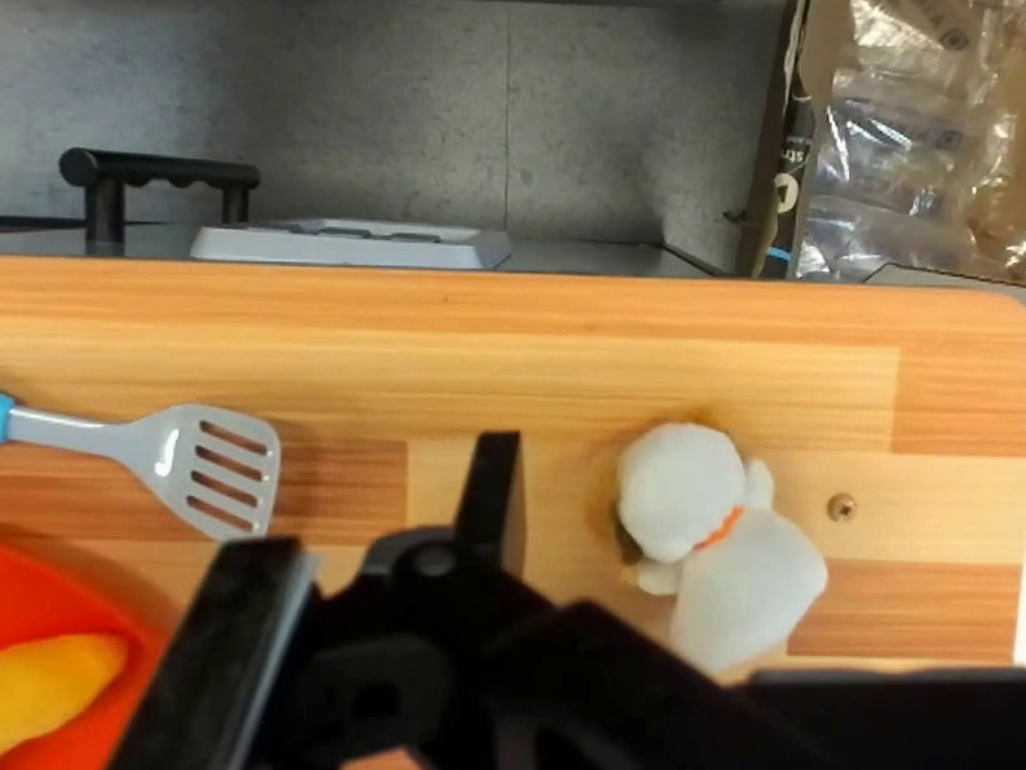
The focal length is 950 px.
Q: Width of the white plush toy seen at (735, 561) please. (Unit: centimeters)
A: 4.0
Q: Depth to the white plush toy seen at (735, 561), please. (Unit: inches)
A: 9.4
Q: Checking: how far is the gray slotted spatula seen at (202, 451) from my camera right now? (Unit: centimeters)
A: 25.5
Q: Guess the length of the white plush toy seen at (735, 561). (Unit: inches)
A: 2.6
